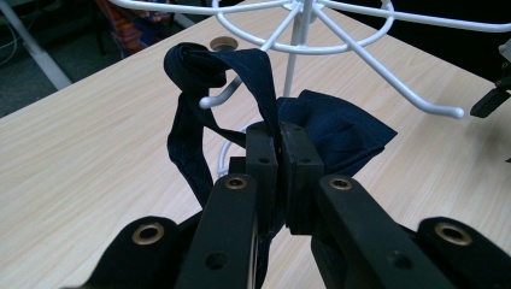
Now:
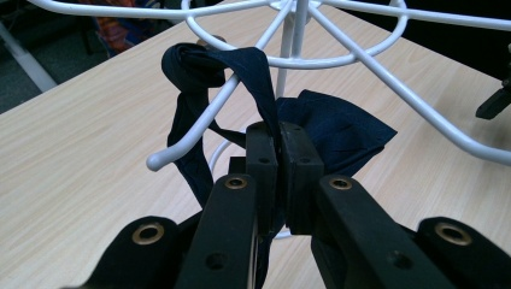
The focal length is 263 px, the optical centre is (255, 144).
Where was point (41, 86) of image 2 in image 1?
[56, 83]
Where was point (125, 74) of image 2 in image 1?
[144, 70]
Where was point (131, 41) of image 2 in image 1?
[145, 42]
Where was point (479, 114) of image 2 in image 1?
[473, 113]
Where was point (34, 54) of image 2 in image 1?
[50, 53]
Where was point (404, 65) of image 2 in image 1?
[404, 68]
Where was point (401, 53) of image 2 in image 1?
[403, 56]
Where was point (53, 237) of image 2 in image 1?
[80, 212]
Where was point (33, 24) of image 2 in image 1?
[50, 25]
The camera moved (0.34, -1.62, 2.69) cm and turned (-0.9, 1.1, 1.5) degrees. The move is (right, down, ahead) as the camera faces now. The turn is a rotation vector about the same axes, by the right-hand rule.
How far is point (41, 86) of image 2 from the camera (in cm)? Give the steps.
Match in image 1: (56, 83)
Lens distortion: small
With the camera's turn undone = (56, 83) rotated by (0.9, -1.1, -1.5) degrees = (46, 83)
Disparity in x = 46 - 41 = 5 px, too small to triangulate
Depth by eye ~ 120.7 cm
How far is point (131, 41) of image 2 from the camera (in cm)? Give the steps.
Match in image 1: (145, 42)
Lens distortion: small
With the camera's turn undone = (145, 42) rotated by (0.9, -1.1, -1.5) degrees = (136, 39)
Disparity in x = 136 - 131 = 5 px, too small to triangulate
Depth by eye ~ 92.9 cm
